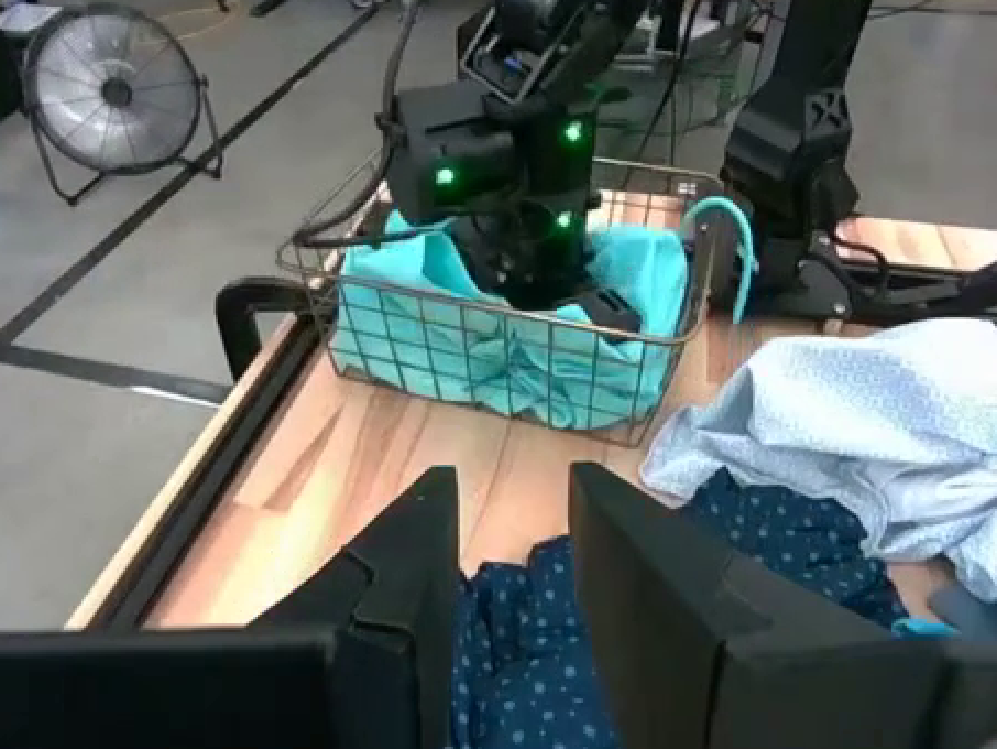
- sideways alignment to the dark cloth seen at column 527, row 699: 0.021 m to the right
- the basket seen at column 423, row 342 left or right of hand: left
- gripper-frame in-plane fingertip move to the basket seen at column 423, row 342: 0.034 m to the left / 0.095 m down
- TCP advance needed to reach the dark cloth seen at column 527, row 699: 0.154 m
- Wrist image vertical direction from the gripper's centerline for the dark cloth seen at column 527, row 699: down
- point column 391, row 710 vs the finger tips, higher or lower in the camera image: lower
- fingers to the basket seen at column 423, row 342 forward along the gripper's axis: 0.385 m
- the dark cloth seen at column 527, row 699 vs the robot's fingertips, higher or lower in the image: lower
